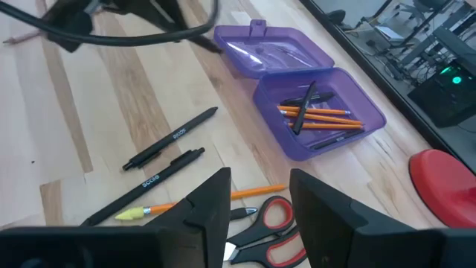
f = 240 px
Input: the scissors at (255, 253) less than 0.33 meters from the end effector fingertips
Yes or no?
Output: Yes
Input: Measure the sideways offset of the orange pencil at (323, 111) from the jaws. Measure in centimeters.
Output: 13.1 centimeters to the right
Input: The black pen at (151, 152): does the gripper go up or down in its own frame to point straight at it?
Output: Down
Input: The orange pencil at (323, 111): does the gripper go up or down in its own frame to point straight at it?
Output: Down
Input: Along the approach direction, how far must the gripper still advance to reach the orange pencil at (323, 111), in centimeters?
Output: Roughly 30.5 centimeters
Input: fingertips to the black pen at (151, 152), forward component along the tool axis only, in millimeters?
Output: Roughly 145 millimeters
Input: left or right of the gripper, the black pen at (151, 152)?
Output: Left
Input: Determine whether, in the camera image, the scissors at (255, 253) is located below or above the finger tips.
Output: Below
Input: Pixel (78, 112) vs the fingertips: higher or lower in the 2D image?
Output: Higher
